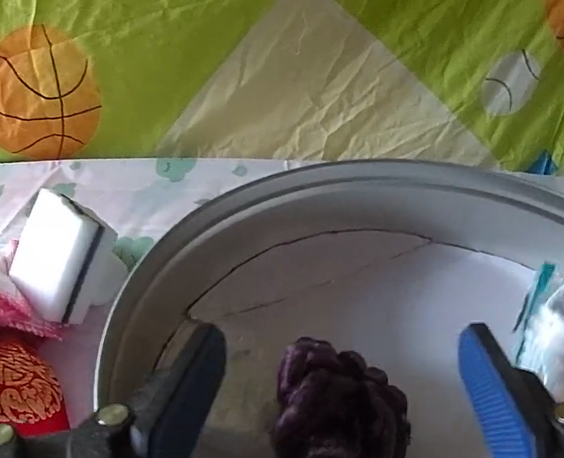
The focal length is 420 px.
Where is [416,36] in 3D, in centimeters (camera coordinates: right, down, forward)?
(11.6, -17.4, 33.5)

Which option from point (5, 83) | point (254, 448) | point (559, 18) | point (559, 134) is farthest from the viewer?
point (559, 134)

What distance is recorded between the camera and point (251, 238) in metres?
0.234

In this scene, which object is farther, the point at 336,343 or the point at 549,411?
the point at 336,343

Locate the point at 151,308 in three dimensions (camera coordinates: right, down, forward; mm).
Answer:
(-56, 33, 171)

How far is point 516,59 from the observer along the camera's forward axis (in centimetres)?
32.9

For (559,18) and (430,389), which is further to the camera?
(559,18)

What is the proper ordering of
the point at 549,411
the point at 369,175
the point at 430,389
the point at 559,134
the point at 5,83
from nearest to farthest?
the point at 549,411
the point at 430,389
the point at 369,175
the point at 5,83
the point at 559,134

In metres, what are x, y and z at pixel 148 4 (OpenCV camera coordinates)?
(-0.116, -0.183, 0.300)

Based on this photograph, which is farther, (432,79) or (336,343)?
(432,79)

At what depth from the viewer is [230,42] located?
333 mm

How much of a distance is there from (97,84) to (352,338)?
12.26 inches

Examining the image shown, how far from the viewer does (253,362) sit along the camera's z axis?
181 millimetres

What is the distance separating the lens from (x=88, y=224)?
0.195 meters

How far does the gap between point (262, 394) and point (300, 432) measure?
35 millimetres

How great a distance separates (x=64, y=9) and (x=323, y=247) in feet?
0.982

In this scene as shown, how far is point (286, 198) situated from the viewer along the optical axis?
9.31 inches

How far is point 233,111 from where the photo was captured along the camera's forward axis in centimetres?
38.1

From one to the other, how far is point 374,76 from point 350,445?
0.321m

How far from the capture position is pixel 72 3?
0.953ft

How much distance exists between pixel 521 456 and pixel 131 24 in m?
0.373

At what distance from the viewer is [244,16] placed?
0.316m

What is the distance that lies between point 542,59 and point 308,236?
294 millimetres
